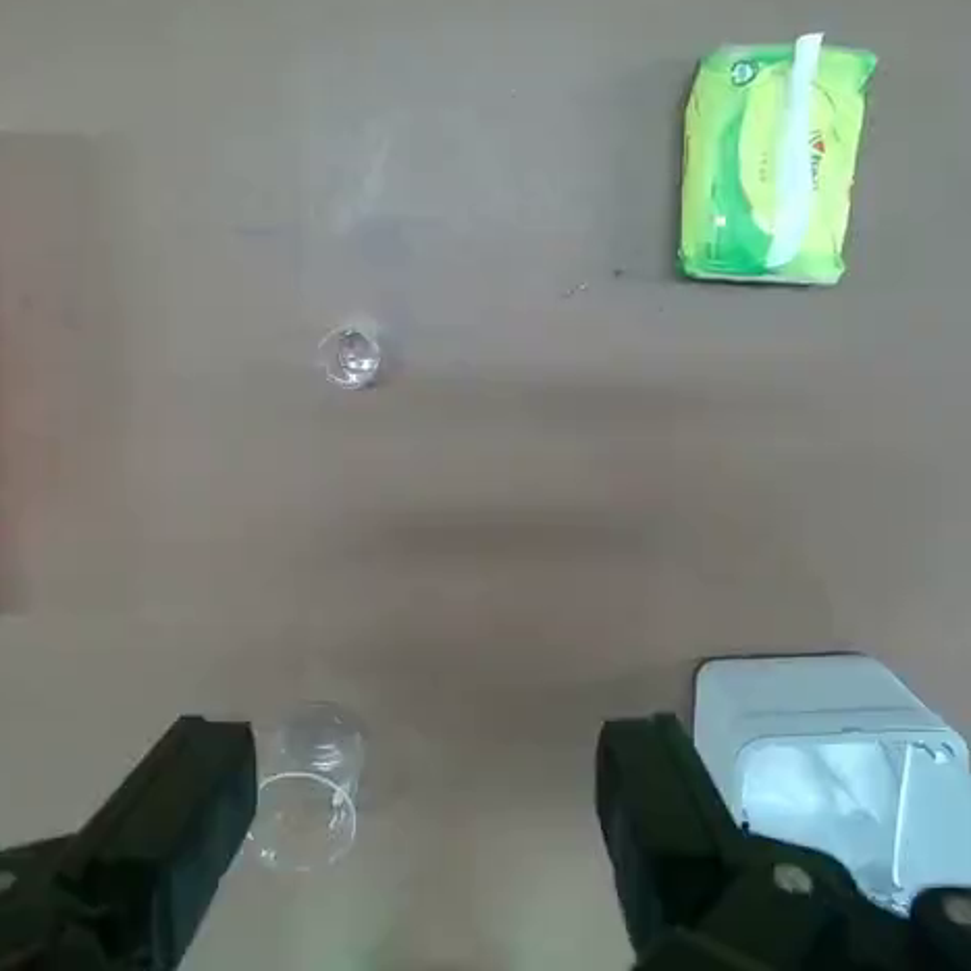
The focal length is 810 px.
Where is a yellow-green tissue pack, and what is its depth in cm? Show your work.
Position in the image: (774, 117)
Endpoints: (750, 279), (787, 43)
Size in pixels = √((787 − 750)² + (279 − 43)²) = 239 px
True size ≈ 13.0 cm
Distance = focal length × true size / size in pixels = 810 × 13.0 / 239 = 44.1 cm
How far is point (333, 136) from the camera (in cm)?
51.6
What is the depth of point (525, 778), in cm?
64.0
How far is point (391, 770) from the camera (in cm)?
63.8
